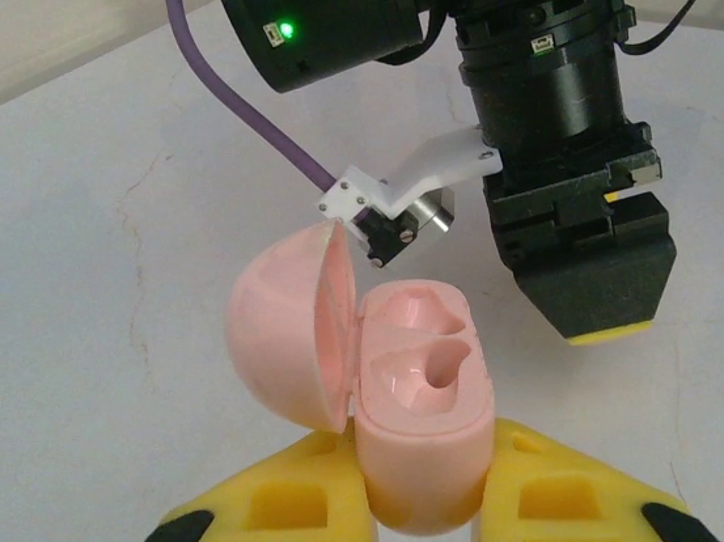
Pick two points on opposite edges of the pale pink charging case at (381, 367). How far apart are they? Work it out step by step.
Real span ≈ 4.5 cm
Opposite edges: (265, 251), (486, 472)
Apparent span = √((486 - 265)² + (472 - 251)²) = 313 px
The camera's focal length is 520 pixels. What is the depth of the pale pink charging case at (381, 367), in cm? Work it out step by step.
Distance = focal length · real span / apparent span = 520 · 4.5 / 313 = 7.5 cm
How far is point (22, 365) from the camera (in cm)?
27.3
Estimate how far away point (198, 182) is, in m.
0.385
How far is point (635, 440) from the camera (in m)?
0.229
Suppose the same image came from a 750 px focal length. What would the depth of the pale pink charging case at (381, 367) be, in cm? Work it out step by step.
Distance = focal length · real span / apparent span = 750 · 4.5 / 313 = 10.8 cm
